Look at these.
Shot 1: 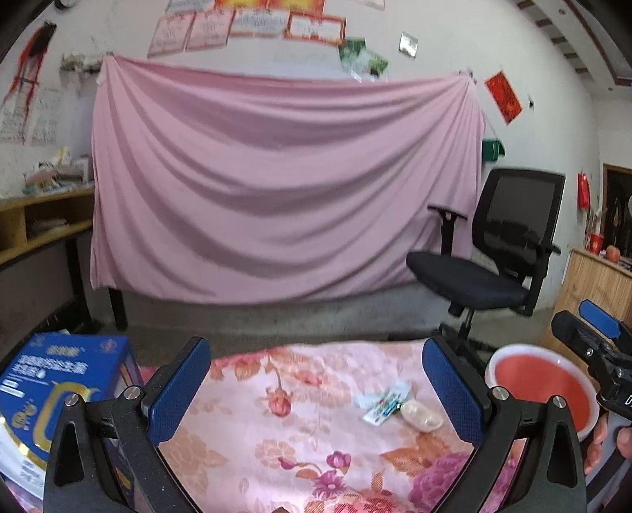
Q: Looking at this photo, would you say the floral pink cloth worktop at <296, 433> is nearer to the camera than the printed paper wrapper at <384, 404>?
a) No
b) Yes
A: b)
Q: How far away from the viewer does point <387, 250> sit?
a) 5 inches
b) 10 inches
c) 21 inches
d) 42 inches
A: d)
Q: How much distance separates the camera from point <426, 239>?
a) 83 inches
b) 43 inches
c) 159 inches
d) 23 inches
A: b)
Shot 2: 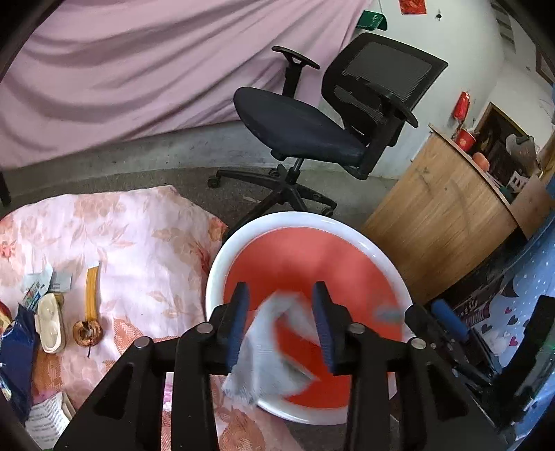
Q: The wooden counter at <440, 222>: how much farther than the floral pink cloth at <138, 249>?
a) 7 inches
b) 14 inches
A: b)
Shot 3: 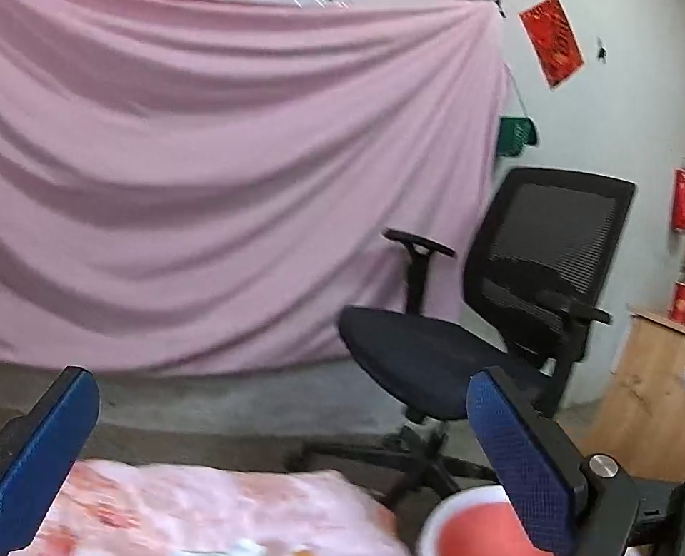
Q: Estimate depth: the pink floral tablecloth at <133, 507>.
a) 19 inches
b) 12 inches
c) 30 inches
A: b)
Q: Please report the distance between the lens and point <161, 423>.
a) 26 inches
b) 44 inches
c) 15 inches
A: b)
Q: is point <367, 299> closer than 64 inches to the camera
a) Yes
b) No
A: a)
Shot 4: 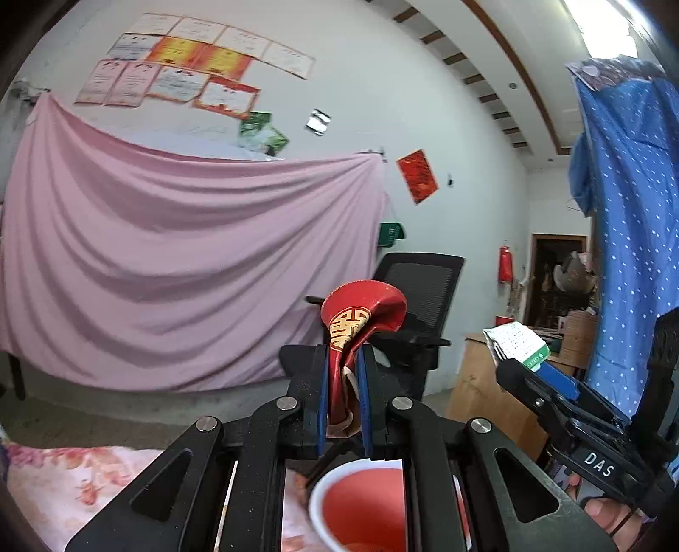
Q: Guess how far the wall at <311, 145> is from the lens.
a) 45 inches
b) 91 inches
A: a)
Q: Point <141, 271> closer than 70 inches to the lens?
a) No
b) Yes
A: b)
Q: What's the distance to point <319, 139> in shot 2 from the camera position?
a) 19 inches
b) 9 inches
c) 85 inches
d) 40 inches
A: a)
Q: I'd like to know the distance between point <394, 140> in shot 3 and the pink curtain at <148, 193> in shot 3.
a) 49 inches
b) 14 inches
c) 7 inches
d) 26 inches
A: d)
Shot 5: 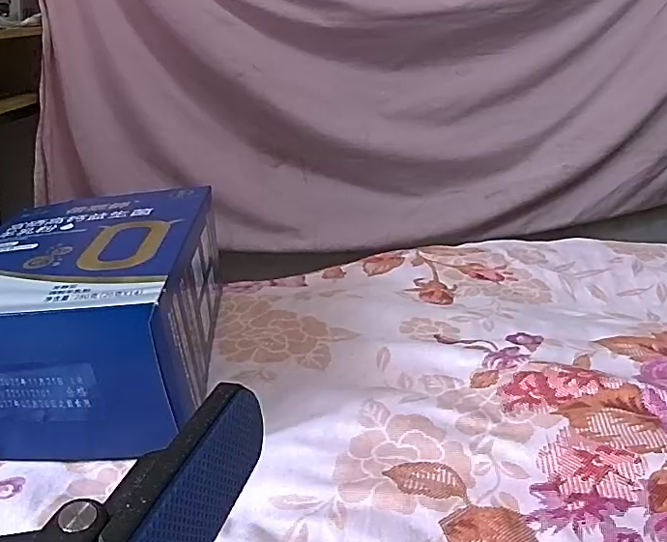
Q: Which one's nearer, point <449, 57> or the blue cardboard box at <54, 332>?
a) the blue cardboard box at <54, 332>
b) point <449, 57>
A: a)
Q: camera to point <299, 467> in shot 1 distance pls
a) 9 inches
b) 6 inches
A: b)
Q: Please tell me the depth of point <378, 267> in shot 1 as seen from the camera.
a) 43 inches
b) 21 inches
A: a)
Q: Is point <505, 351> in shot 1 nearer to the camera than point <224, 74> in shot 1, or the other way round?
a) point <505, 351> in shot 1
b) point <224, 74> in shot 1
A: a)
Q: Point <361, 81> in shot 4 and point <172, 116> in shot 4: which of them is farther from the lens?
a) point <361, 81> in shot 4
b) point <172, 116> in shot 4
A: a)
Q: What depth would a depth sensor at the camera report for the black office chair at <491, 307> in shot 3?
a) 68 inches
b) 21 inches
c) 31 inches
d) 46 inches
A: d)
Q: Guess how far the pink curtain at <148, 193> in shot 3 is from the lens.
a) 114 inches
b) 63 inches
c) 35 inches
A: c)
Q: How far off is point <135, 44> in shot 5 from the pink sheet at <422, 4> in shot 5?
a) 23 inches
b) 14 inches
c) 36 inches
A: a)
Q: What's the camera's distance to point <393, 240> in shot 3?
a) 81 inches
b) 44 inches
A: b)
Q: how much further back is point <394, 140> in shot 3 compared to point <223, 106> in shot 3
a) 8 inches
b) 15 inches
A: a)
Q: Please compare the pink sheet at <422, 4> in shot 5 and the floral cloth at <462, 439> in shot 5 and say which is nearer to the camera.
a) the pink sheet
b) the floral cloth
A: b)
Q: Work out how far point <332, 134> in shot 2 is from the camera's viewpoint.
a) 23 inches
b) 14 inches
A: a)
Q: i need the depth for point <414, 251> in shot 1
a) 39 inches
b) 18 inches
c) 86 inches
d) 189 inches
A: a)
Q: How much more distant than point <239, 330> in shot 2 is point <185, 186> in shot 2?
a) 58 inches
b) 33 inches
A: b)
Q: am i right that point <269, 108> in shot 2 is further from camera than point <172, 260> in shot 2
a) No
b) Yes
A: b)
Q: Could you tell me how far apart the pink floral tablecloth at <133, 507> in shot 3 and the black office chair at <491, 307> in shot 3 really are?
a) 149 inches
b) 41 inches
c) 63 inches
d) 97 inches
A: b)
